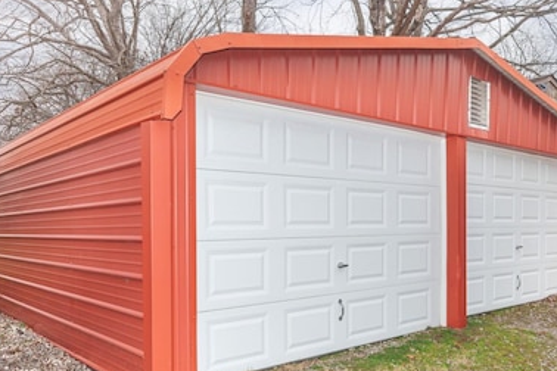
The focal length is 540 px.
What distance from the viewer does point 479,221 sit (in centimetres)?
639

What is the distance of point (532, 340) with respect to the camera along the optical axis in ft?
17.7

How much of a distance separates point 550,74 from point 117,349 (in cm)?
1104

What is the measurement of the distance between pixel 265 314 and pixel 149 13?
1203 cm

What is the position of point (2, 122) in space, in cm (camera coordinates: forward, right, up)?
(1236, -604, 136)

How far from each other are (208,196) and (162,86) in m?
0.87

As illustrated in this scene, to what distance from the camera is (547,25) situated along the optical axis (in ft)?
36.6

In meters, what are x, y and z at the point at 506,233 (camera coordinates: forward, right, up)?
(6.80, 2.93, -0.62)

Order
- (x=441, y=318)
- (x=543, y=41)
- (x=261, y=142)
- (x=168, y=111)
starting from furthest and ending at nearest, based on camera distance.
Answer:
(x=543, y=41) → (x=441, y=318) → (x=261, y=142) → (x=168, y=111)

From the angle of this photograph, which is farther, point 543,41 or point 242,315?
point 543,41

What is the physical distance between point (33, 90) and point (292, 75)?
10.1 meters

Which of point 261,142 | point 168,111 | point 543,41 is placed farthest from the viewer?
point 543,41

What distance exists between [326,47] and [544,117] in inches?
162

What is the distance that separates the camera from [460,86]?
600cm

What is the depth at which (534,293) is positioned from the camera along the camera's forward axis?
7.29 m

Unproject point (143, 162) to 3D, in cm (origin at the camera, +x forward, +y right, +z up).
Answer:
(378, -92, 15)

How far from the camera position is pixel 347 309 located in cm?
497

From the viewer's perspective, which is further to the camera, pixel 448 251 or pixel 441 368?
pixel 448 251

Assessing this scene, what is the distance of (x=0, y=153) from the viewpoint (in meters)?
7.44

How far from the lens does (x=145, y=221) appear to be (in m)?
3.75

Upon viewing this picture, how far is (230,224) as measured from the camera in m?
4.16

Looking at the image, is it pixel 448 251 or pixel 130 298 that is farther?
pixel 448 251

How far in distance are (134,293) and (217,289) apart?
586 mm
